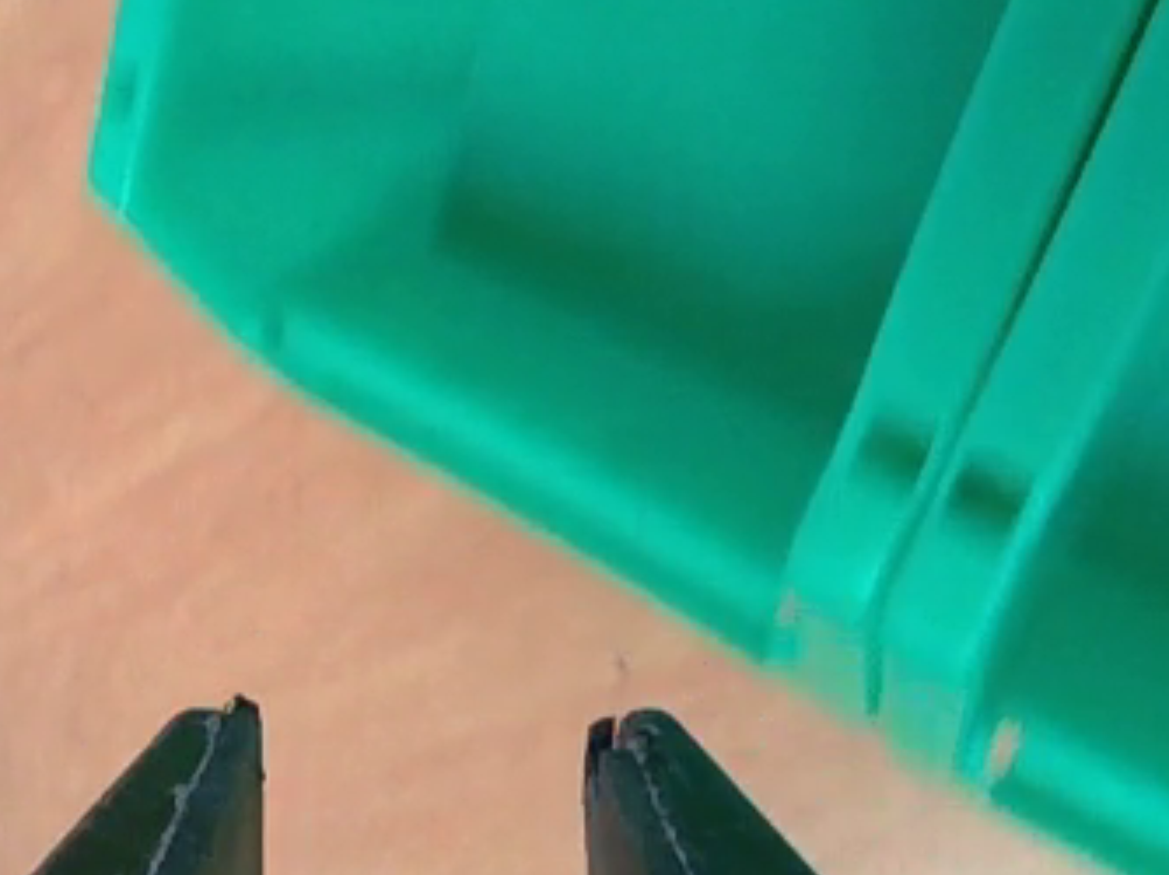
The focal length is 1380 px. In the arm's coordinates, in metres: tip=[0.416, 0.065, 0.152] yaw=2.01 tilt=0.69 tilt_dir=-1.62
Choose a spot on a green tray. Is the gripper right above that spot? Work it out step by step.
Green tray: pixel (537, 89)
Spot straight below the gripper: (765, 549)
Error right in the image: about -0.074 m
Error up in the image: about 0.047 m
Image right, in the arm's axes = (cos(yaw), sin(yaw)) = (cos(2.01), sin(2.01)) = (-0.425, 0.905)
Image up, in the arm's axes = (-sin(yaw), cos(yaw)) = (-0.905, -0.425)
Move = error right * image right + error up * image up = -0.074 * (-0.425, 0.905) + 0.047 * (-0.905, -0.425) = (-0.011, -0.087) m
Target = tip + move = (0.416, 0.065) + (-0.011, -0.087) = (0.405, -0.022) m
Length of the move = sqrt((-0.011)^2 + (-0.087)^2) = 0.088 m
Lined up (within 0.02 m)? 0.088 >= 0.02, so no
